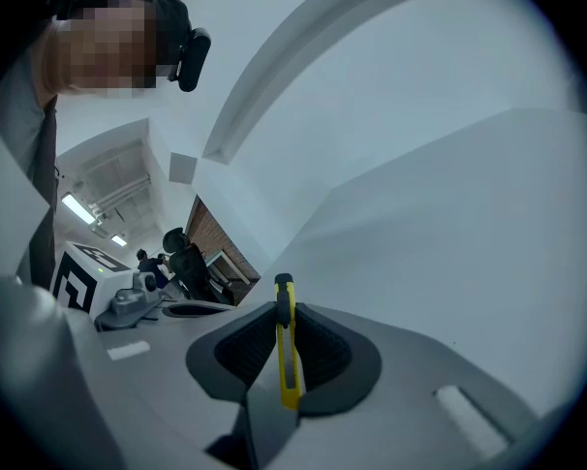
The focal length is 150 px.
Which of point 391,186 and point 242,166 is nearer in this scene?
point 391,186

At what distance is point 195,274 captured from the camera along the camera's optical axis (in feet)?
3.374

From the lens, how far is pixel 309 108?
0.536 meters

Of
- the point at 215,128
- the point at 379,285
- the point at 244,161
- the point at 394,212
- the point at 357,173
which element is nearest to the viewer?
the point at 379,285

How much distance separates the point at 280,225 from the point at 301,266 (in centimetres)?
82.7

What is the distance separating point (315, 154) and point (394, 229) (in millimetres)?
604

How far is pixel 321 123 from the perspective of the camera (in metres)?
0.558

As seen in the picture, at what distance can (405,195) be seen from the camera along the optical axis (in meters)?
0.249

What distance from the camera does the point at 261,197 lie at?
1.030 m

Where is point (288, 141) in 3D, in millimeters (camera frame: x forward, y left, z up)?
(685, 27, 489)

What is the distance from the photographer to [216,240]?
207.7 cm

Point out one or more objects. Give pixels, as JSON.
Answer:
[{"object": "slim yellow utility knife", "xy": [288, 344]}]

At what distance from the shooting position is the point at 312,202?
2.742 feet

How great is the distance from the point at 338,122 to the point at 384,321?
0.703 meters

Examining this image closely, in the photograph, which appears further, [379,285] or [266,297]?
[266,297]

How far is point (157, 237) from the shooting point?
4.530m

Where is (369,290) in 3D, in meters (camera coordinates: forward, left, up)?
(0.149, -0.086, -0.062)

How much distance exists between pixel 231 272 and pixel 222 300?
162.0cm
